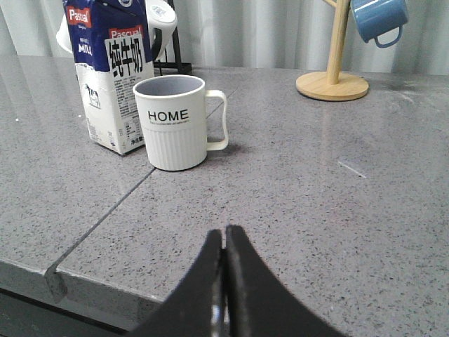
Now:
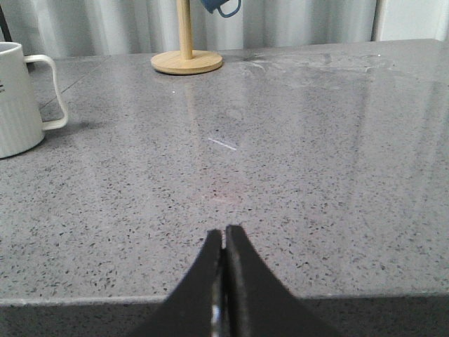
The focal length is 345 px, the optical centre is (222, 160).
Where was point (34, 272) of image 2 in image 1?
hidden
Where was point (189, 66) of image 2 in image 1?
[333, 92]
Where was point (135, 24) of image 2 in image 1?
[285, 40]
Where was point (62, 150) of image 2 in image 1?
[221, 172]
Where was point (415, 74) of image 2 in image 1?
out of view
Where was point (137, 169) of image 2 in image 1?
[283, 206]
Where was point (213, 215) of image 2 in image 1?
[354, 274]
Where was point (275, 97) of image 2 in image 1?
[425, 144]
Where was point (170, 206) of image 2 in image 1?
[313, 253]
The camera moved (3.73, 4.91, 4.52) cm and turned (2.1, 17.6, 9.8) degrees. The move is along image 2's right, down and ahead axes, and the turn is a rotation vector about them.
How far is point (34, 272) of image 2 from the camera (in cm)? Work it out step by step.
Match in image 1: hidden, so can't triangulate
Depth ≈ 20.8 cm
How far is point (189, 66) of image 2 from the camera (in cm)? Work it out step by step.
Match in image 1: (333, 92)
Lens distortion: small
With the camera's turn undone = (333, 92) rotated by (-2.1, -17.6, -9.8) degrees = (212, 100)
Disparity in y = 100 − 66 = 34 px
Pixels from centre = 100 − 160 = -60 px
Depth = (focal length × move down − pixels from centre × move ahead) / disparity = (345 × 4.91 − (-60) × 4.52) / 34 = (1693.95 − (-271.2)) / 34 = 1965.15 / 34 = 57.8 cm
